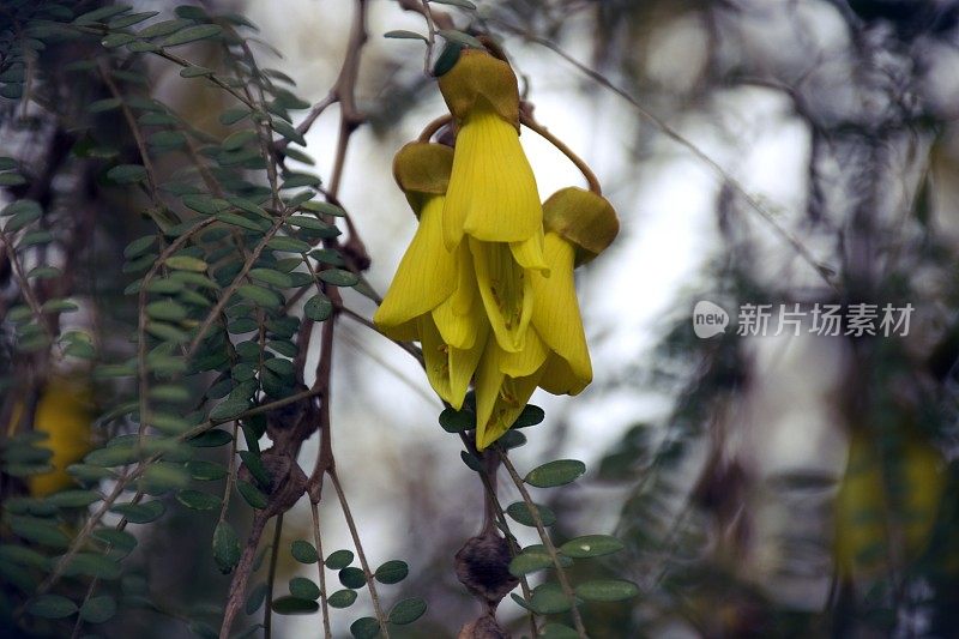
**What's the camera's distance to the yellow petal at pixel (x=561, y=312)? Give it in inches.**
6.8

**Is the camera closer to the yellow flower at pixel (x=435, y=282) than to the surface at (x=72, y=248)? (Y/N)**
Y.

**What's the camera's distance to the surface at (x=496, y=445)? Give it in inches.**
6.8

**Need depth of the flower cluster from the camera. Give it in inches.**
6.8

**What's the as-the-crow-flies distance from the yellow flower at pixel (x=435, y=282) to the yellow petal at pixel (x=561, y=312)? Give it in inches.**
0.6

